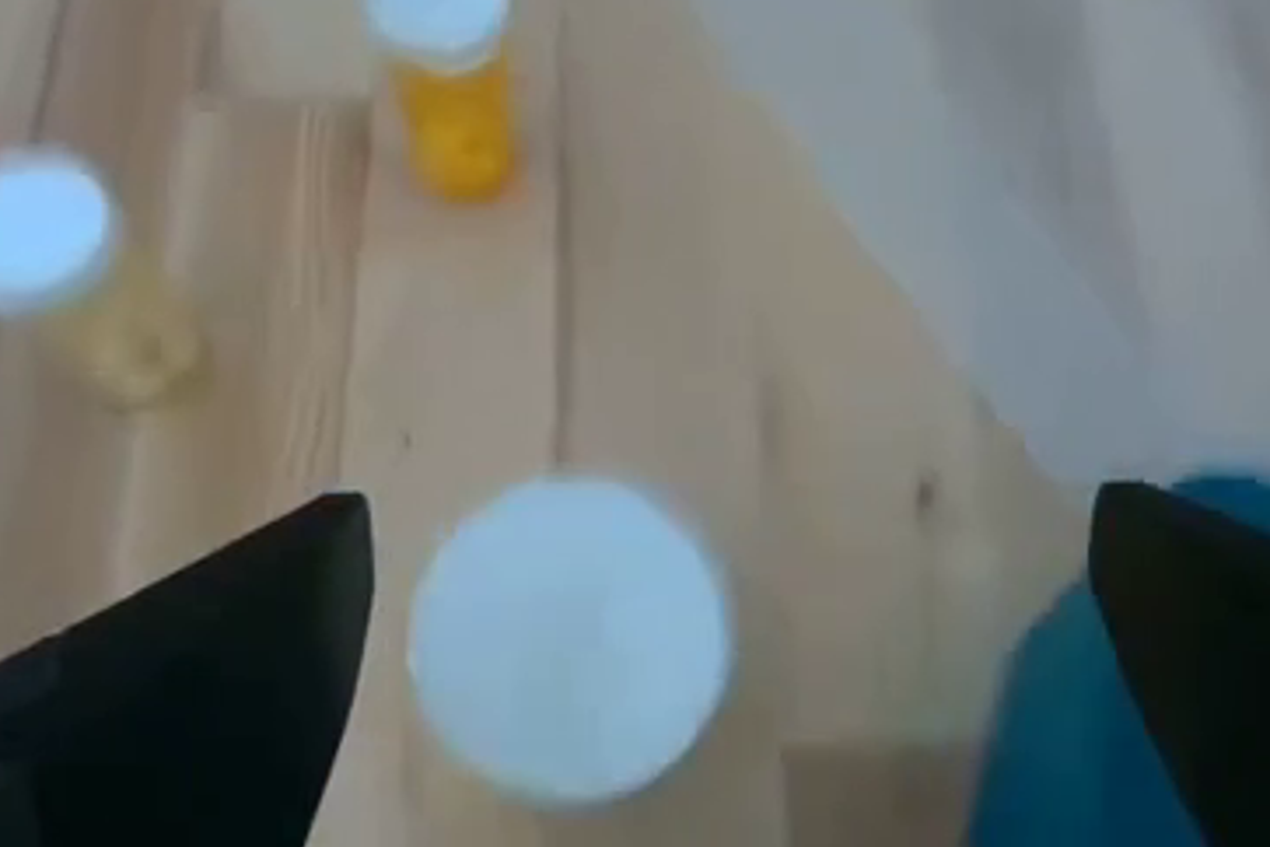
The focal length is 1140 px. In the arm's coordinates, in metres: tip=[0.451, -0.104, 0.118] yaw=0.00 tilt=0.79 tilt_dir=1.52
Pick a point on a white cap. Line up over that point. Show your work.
White cap: pixel (568, 607)
Going straight down, the gripper lands at: (678, 643)
Gap right in the picture: about -0.015 m
Gap up in the picture: about 0.005 m
Picture right, in the arm's axes = (cos(yaw), sin(yaw)) = (cos(0.00), sin(0.00)) = (1.000, 0.000)
Picture up, in the arm's axes = (-sin(yaw), cos(yaw)) = (0.000, 1.000)
Move = gap right * picture right + gap up * picture up = -0.015 * (1.000, 0.000) + 0.005 * (0.000, 1.000) = (-0.015, 0.005) m
New position = tip + move = (0.451, -0.104) + (-0.015, 0.005) = (0.436, -0.099) m
Length of the move = sqrt((-0.015)^2 + 0.005^2) = 0.016 m
Lined up already (within 0.02 m)? 0.016 < 0.02, so yes
